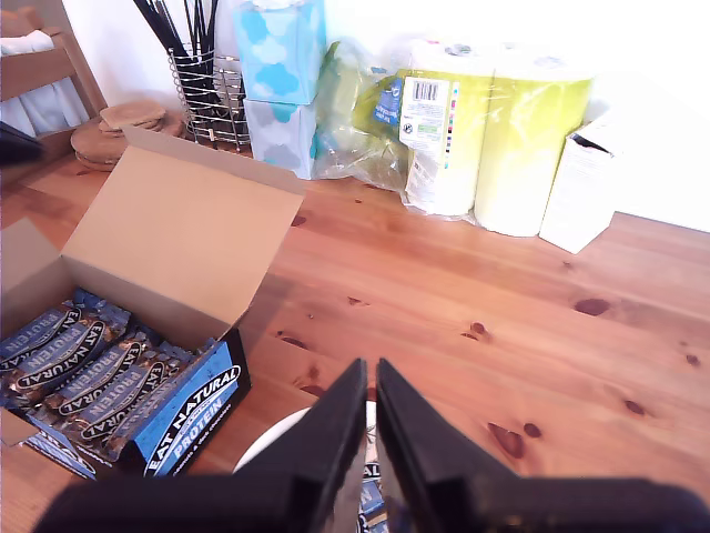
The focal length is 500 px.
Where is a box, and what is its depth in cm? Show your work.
Position in the image: (580, 210)
Edges: (569, 250), (608, 113)
Apparent size = √((608 − 569)² + (250 − 113)²) = 142 px
Real size ≈ 17.4 cm
Depth = focal length × real size ÷ apparent size = 500 × 17.4 ÷ 142 = 61.3 cm
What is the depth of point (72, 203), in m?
0.773
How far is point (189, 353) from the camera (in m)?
0.514
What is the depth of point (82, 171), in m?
0.849
